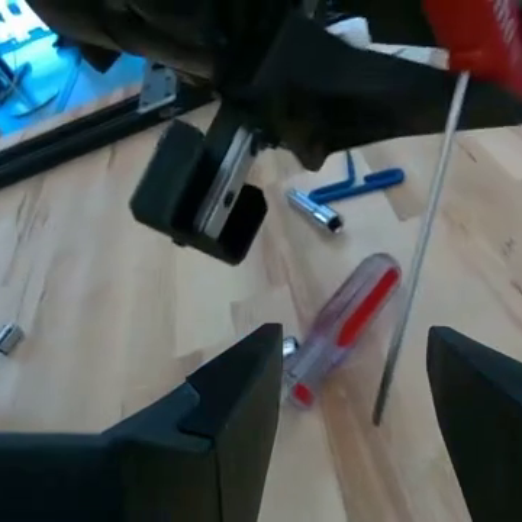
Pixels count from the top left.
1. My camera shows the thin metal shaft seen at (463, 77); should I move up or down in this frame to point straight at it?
up
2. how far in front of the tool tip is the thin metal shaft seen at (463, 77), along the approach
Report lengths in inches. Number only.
1.9
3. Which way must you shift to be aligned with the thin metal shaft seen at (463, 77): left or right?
right
